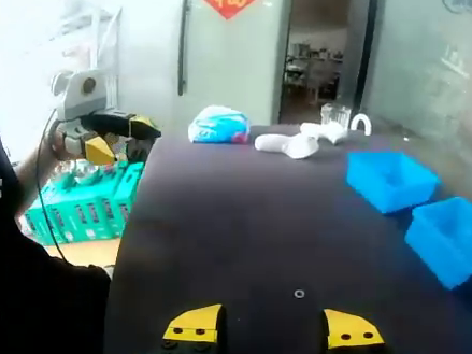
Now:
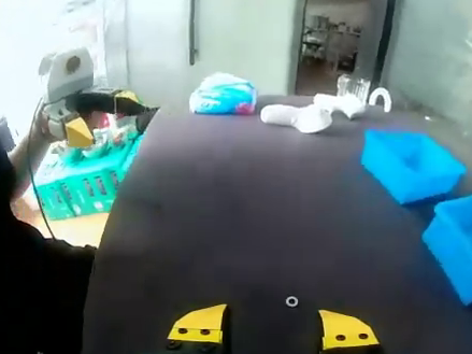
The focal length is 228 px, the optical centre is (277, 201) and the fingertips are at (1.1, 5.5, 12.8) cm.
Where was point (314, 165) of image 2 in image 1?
[305, 186]
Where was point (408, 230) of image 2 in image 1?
[392, 236]
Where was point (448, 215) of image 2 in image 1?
[425, 218]
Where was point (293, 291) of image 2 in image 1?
[298, 287]
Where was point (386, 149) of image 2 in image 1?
[368, 167]
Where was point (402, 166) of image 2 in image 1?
[383, 181]
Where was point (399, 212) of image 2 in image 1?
[383, 221]
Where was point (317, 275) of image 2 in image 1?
[316, 275]
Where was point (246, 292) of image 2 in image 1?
[247, 293]
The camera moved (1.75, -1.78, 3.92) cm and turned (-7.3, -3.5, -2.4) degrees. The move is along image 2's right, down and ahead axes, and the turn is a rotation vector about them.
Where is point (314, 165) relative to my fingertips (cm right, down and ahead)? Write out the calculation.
Same point in image 1: (305, 186)
Lens distortion: small
Corrected for the turn = (305, 186) rotated by (7.3, 3.5, 2.4) degrees = (321, 158)
Disparity in x = 321 - 314 = 7 px, too small to triangulate
Estimated depth ≈ 32.7 cm
Right of the camera ≈ 5.4 cm
Down from the camera ≈ -5.4 cm
Offset = (right, down, depth) - fingertips = (5.4, -5.4, 32.7) - (1.1, 5.5, 12.8) = (4.3, -10.9, 19.9) cm
Between the fingers? no
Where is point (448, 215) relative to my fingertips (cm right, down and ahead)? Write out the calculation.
Same point in image 1: (425, 218)
Lens distortion: noticeable, but triangulation still works here
Corrected for the turn = (425, 218) rotated by (7.3, 3.5, 2.4) degrees = (445, 196)
Disparity in y = 196 - 215 = -19 px
Pixels from centre = 196 - 201 = -5 px
Depth = (focal length * move down - pixels from centre * move ahead) / disparity = (228 * (-1.78) - (-5) * 3.92) / (-19) = (-405.84 - (-19.6)) / (-19) = -386.24 / (-19) = 20.3 cm
Right of the camera ≈ 19.2 cm
Down from the camera ≈ 1.5 cm
Offset = (right, down, depth) - fingertips = (19.2, 1.5, 20.3) - (1.1, 5.5, 12.8) = (18.1, -4.0, 7.5) cm
Between the fingers? no
